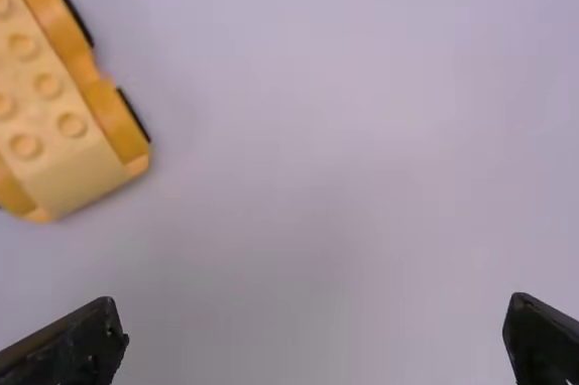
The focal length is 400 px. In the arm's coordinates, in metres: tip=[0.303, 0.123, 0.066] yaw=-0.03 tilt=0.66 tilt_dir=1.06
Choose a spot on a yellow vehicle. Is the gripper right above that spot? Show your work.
Yellow vehicle: at (69, 140)
Going straight down, the gripper lands at: (242, 270)
Error right in the image ≈ -0.069 m
Error up in the image ≈ 0.052 m
Image right, in the arm's axes = (cos(yaw), sin(yaw)) = (cos(-0.03), sin(-0.03)) = (1.000, -0.030)
Image up, in the arm's axes = (-sin(yaw), cos(yaw)) = (0.030, 1.000)
Move = error right * image right + error up * image up = -0.069 * (1.000, -0.030) + 0.052 * (0.030, 1.000) = (-0.067, 0.054) m
Goal = tip + move = (0.303, 0.123) + (-0.067, 0.054) = (0.236, 0.177) m
Distance to move = sqrt((-0.067)^2 + 0.054^2) = 0.086 m
Lined up (within 0.02 m)? 0.086 >= 0.02, so no
